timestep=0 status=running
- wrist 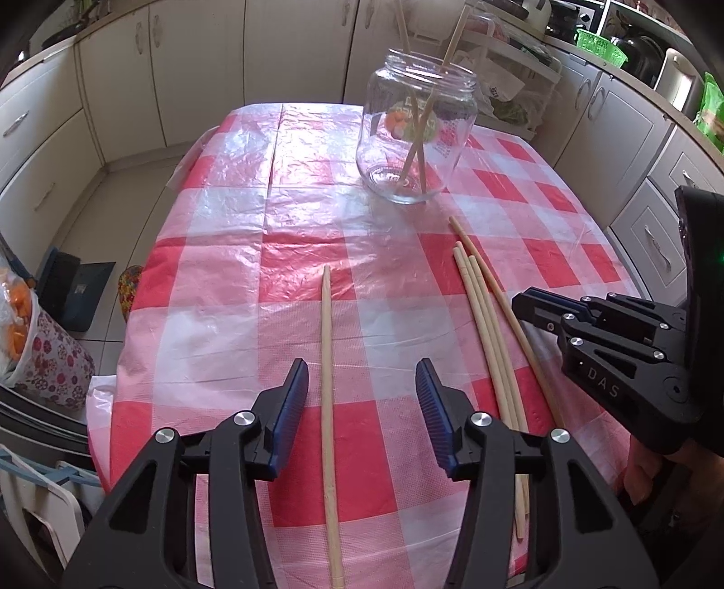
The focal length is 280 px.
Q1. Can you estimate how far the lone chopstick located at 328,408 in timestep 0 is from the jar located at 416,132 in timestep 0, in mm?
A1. 179

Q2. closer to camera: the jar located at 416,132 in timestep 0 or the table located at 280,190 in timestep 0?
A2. jar

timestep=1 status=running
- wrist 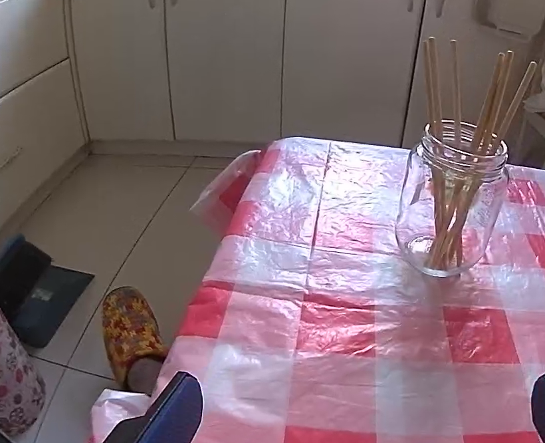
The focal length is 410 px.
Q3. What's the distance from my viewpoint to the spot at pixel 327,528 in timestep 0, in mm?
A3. 88

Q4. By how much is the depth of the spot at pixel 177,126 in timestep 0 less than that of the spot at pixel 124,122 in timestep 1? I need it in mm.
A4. 572

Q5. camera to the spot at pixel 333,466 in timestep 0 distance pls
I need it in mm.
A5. 107

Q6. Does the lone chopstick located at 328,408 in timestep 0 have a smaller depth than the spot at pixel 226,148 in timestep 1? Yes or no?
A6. yes

